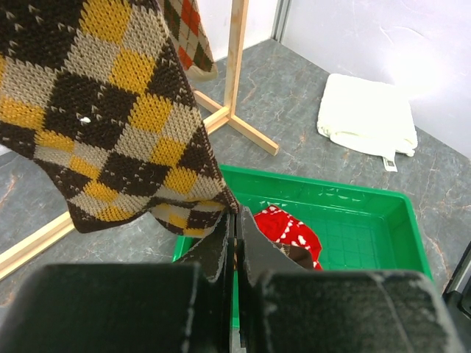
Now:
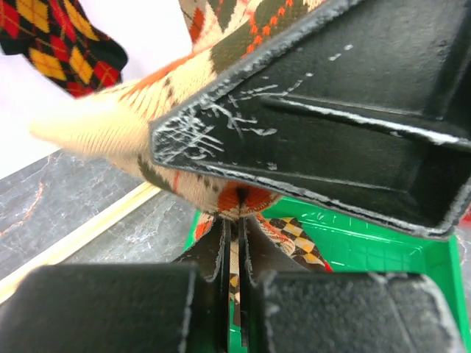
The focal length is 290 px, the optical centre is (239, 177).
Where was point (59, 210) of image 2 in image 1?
[37, 200]
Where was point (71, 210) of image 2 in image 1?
[50, 200]
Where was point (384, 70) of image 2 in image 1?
out of view
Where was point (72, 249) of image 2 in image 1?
[57, 236]
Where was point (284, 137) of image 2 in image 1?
moved
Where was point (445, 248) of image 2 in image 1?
[403, 212]
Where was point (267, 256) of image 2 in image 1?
on the gripper
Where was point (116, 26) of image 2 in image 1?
hidden
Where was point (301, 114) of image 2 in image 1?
out of view
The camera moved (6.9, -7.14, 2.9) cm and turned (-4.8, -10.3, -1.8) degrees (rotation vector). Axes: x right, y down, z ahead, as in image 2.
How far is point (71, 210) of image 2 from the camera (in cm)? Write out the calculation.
Same point in image 1: (50, 200)
Lens distortion: small
Without the rotation = (50, 200) rotated by (4.8, 10.3, 1.8) degrees = (117, 170)
Disparity in x = 117 - 71 = 46 px
Pixels from centre = 117 - 239 = -122 px
Depth = (focal length · move right - pixels from centre · move ahead) / disparity = (290 · 6.9 - (-122) · 2.9) / 46 = (2001 - (-353.8)) / 46 = 2354.8 / 46 = 51.2 cm
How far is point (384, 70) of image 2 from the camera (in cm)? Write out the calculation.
Same point in image 1: out of view, so can't triangulate
Depth ≈ 6.2 cm
